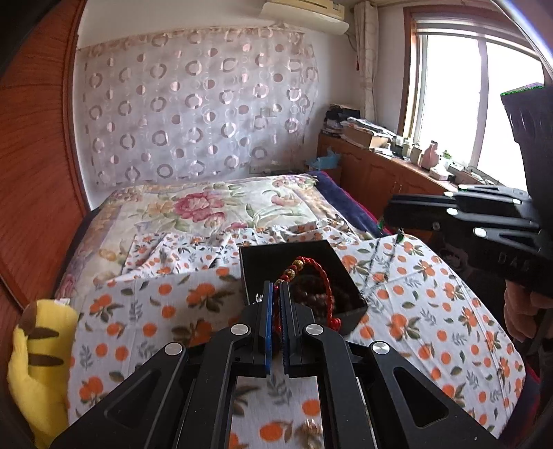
Could you estimate how far the point at column 321, row 307 is from the camera? [m] Answer in JSON. Answer: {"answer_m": 0.246}
What's the camera's distance to the point at column 353, row 105? [m] Answer in JSON. Answer: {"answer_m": 1.893}
Tell me the distance from the viewpoint to the point at column 222, row 280. [m] Answer in JSON. Answer: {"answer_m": 0.302}
Depth estimate for the point at column 300, row 87, please. [m] Answer in JSON. Answer: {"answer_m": 1.720}
depth check: the point at column 291, row 239 vs the point at column 373, row 223, which is farther
Answer in JSON. Answer: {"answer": "point at column 373, row 223"}
How far does the point at column 353, row 95 lie from the point of view of this shot? [m] Answer in JSON. Answer: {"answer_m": 1.850}
